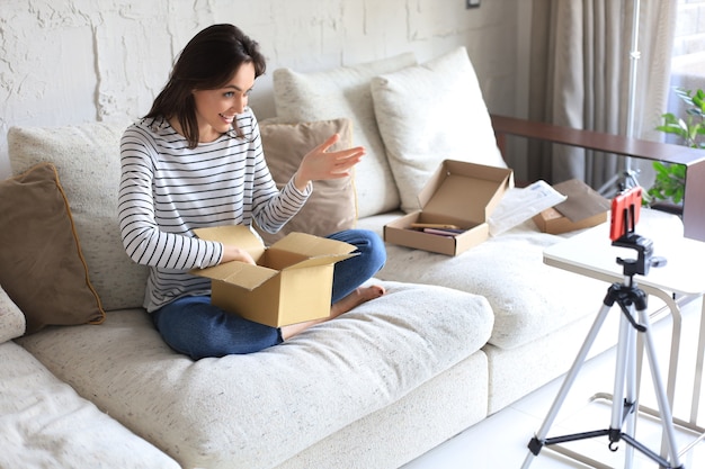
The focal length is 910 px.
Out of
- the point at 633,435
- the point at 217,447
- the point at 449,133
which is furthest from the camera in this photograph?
the point at 449,133

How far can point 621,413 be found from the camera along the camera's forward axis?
195cm

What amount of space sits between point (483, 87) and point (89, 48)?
183 centimetres

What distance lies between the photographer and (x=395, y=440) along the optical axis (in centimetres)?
211

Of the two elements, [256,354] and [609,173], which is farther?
[609,173]

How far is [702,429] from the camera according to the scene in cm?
231

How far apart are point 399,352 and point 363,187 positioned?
3.17ft

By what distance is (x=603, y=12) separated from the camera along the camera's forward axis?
357 cm

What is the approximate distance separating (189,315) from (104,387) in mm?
245

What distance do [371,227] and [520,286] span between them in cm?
62

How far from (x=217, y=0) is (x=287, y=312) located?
1272mm

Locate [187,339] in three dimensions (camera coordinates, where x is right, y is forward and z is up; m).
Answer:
(-0.37, 2.01, -0.23)

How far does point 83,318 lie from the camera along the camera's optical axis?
2.18 meters

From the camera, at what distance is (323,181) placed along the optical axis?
267 centimetres

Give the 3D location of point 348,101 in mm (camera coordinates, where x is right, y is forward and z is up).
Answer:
(-13, 2971, 436)

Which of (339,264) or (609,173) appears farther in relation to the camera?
(609,173)

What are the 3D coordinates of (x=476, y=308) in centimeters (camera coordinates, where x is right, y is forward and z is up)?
(31, 224, -18)

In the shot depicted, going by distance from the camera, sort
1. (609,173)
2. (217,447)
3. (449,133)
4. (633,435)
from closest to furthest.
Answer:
(217,447) → (633,435) → (449,133) → (609,173)

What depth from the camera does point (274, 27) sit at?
3021 millimetres

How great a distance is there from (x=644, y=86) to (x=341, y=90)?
1320mm

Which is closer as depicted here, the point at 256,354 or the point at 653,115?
the point at 256,354

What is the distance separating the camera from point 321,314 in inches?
82.3

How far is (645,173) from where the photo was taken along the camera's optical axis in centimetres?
365
